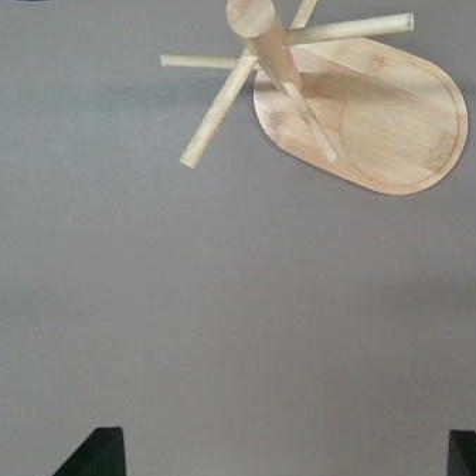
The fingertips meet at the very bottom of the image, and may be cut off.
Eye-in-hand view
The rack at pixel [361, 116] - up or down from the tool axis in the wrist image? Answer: Move up in the image.
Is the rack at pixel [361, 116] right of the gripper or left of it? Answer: For the rack at pixel [361, 116], it's right.
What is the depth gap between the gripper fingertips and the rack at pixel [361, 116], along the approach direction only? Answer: 40 cm from the fingertips.
